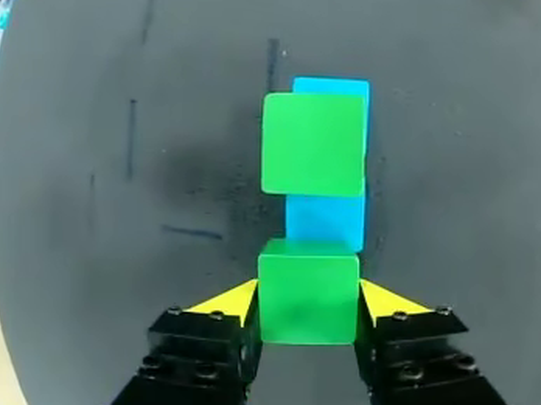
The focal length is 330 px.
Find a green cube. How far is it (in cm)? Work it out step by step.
Position in the image: (311, 131)
Edges: (263, 143), (364, 146)
Size in pixels = sqrt((364 - 263)^2 + (146 - 143)^2) = 101 px
Physical size: about 2.9 cm
Distance = focal length * physical size / size in pixels = 330 * 2.9 / 101 = 9.5 cm
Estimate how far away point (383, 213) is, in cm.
14.7
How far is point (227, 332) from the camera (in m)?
0.070
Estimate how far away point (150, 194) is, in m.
0.165
